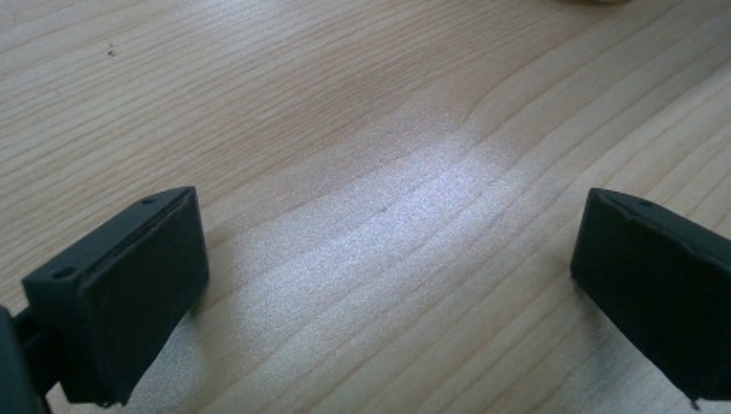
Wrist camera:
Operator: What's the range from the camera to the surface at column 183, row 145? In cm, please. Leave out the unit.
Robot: 11.0
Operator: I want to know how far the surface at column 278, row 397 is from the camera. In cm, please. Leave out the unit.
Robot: 8.5
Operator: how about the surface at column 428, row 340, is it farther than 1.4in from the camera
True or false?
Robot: True
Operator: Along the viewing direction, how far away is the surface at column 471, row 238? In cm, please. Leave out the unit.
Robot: 10.0
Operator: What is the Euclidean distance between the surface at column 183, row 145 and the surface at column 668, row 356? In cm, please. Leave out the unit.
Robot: 12.4
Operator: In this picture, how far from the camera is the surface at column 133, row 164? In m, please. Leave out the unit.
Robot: 0.108
